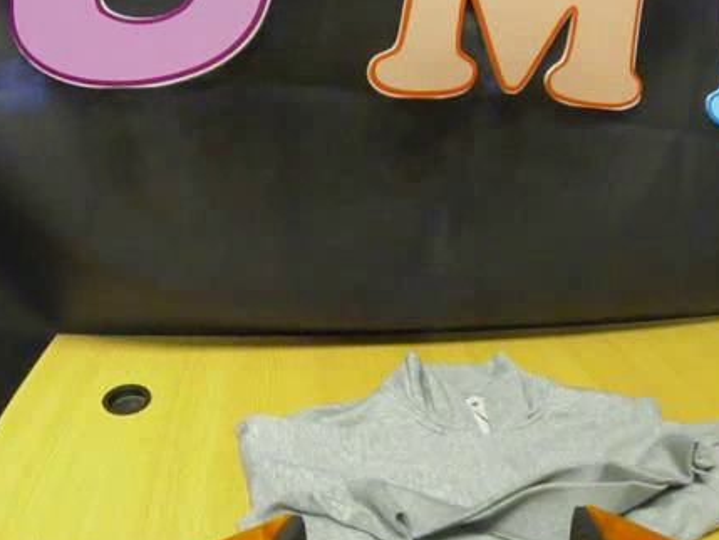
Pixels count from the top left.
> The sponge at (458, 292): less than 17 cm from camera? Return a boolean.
Sponge not found.
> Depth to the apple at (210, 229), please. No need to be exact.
Apple not visible.
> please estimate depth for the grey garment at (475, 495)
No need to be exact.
39 cm.
